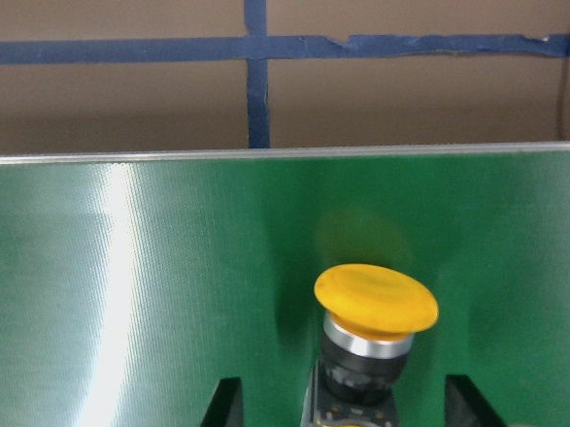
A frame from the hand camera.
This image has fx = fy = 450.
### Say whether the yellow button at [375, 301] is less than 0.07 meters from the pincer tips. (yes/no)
Yes

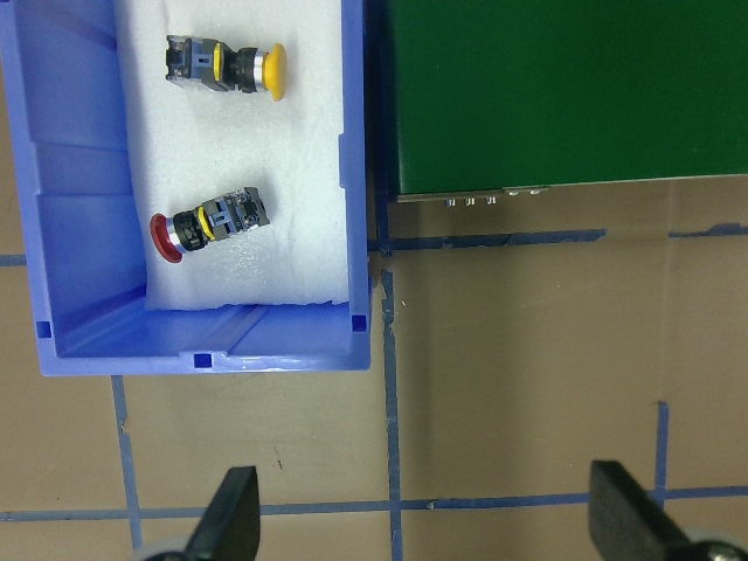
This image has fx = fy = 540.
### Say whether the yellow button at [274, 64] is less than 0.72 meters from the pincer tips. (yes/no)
Yes

